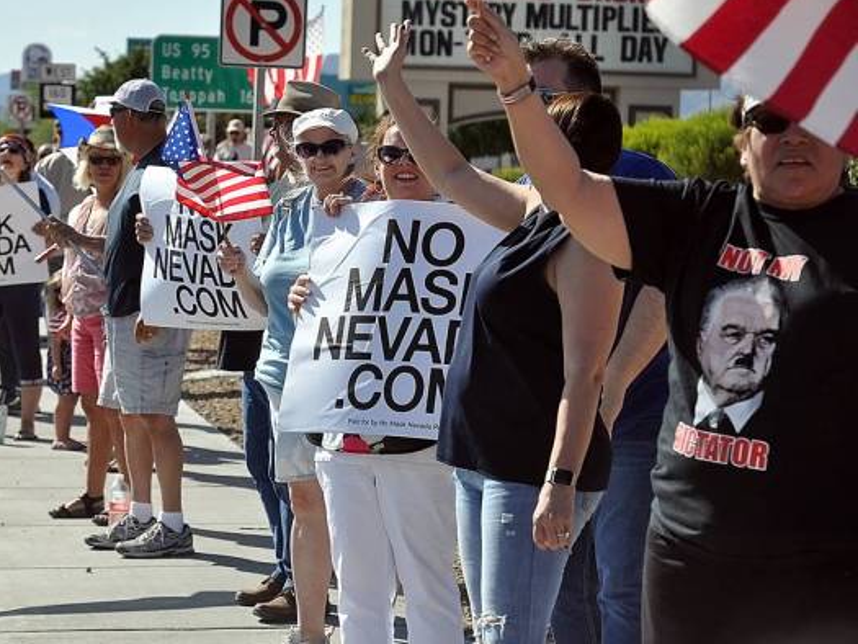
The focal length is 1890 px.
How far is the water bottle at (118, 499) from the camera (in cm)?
936.7
